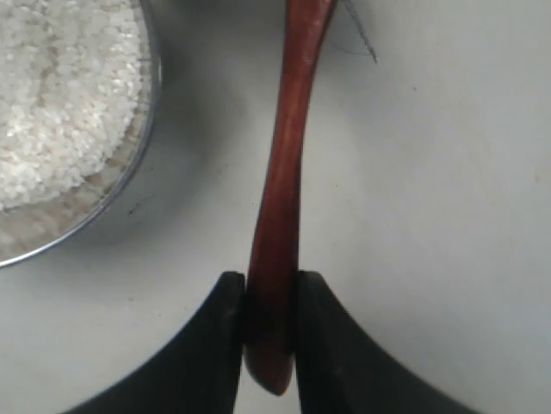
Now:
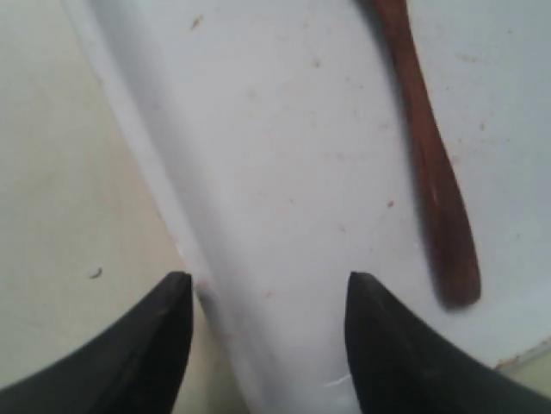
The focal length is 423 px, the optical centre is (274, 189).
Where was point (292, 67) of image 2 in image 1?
out of view
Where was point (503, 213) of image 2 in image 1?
out of view
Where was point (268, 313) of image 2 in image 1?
out of view
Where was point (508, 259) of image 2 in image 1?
out of view
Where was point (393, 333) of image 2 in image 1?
on the gripper
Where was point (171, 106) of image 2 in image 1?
out of view
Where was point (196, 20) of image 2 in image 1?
out of view
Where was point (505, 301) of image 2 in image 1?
out of view
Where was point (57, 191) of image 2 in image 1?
out of view
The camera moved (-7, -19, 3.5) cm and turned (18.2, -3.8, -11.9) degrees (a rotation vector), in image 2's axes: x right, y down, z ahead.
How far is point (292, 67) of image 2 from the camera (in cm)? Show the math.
Same point in image 1: out of view, so can't triangulate
Estimated depth ≈ 14.1 cm
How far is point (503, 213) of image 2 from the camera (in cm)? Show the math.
Same point in image 1: out of view, so can't triangulate
Estimated depth ≈ 15.8 cm
